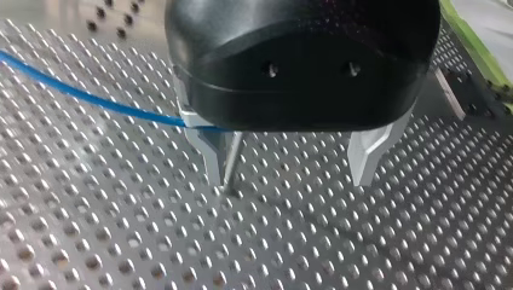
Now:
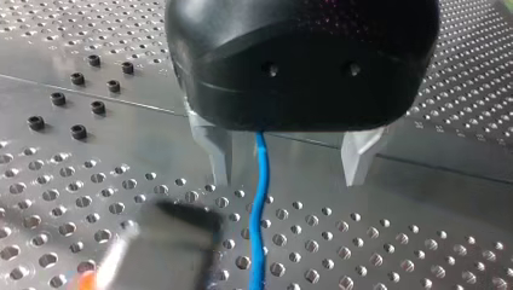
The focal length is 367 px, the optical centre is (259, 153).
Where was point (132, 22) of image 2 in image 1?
out of view
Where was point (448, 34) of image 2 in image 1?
out of view
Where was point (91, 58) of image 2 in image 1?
out of view
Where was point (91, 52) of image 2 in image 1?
out of view
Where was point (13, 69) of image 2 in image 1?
out of view
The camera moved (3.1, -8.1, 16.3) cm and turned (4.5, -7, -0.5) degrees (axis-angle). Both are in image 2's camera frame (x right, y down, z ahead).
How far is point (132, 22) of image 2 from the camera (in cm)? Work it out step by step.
In image 1: out of view, so can't triangulate
Estimated depth ≈ 39.2 cm
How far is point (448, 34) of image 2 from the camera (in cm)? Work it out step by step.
In image 1: out of view, so can't triangulate
Estimated depth ≈ 51.7 cm
